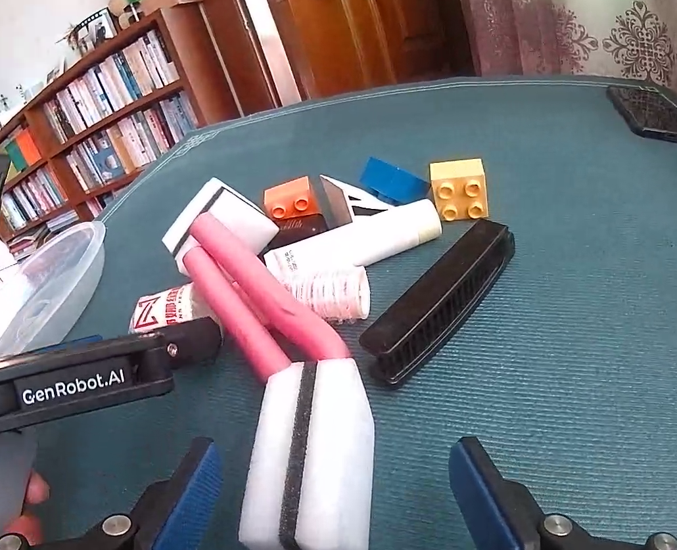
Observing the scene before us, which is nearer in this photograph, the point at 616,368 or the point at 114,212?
the point at 616,368

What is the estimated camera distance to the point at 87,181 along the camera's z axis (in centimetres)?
148.0

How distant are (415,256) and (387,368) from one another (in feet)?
0.28

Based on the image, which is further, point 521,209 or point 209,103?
point 209,103

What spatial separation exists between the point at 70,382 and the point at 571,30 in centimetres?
65.3

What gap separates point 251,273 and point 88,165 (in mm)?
1686

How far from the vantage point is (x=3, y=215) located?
1695 millimetres

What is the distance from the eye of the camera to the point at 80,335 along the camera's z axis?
262mm

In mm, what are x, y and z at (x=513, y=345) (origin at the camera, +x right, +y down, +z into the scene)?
(73, 27, 155)

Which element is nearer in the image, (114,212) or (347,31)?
(114,212)

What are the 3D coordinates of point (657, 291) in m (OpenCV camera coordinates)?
(0.154, 0.001, 0.151)

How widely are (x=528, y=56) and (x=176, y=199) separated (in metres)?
0.59

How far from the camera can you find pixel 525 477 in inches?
4.39

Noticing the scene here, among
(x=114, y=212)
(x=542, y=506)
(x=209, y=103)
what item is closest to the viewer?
(x=542, y=506)

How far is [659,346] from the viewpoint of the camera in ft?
0.42

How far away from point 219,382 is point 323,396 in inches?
3.68

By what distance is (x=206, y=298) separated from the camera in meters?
0.19

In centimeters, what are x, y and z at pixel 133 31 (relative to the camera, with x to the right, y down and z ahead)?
(-64.4, -82.3, 101.1)

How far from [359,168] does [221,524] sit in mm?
280

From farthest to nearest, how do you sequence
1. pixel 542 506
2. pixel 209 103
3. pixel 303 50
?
pixel 209 103
pixel 303 50
pixel 542 506

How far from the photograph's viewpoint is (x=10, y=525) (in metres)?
0.09

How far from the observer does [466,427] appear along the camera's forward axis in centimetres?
13.3

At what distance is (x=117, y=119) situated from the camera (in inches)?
50.78
